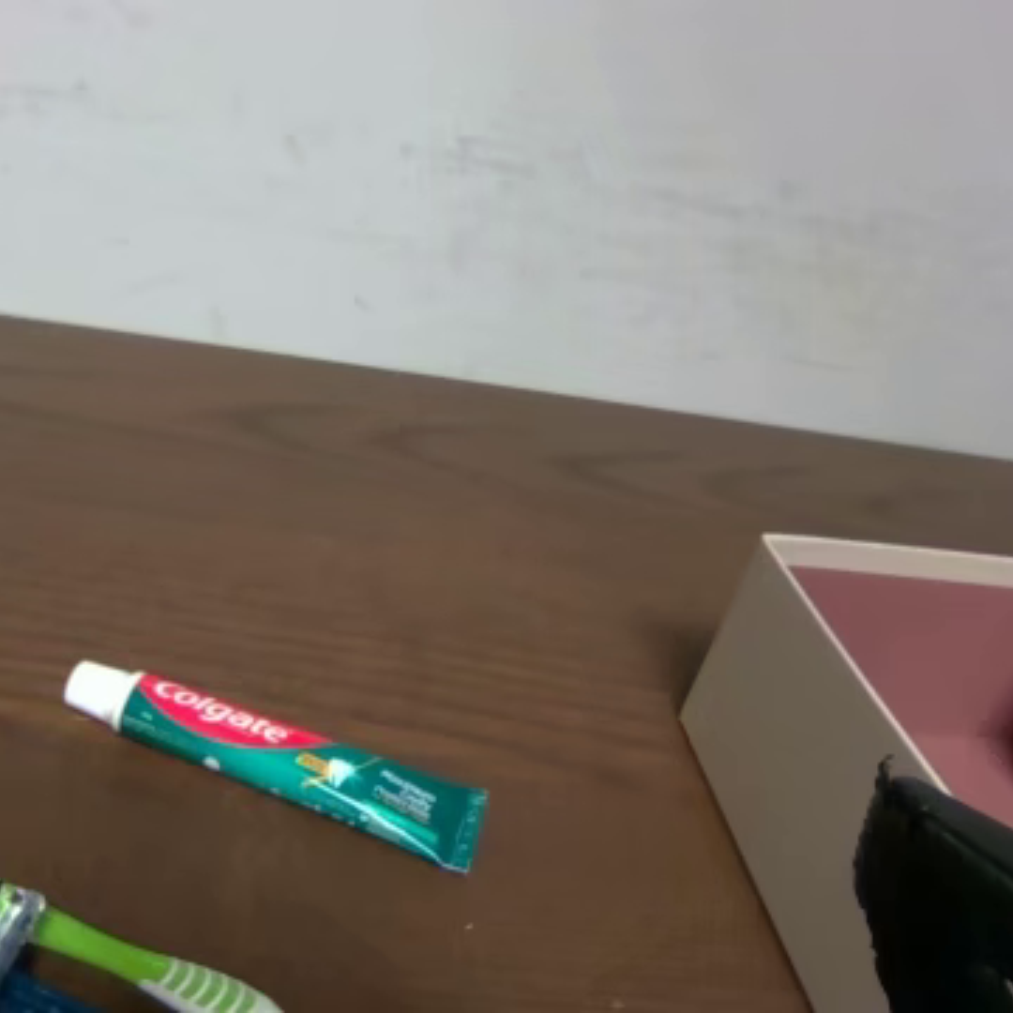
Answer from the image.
A gripper closing on the tube at (x=333, y=778) needs an opening of about 0.022 m.
The true length of the tube at (x=333, y=778), not its pixel size, is 0.146 m.
Going straight from the green toothbrush at (x=71, y=938) to the tube at (x=333, y=778) covers 0.090 m.
From where the picture was taken, the green toothbrush at (x=71, y=938) is about 0.243 m away.
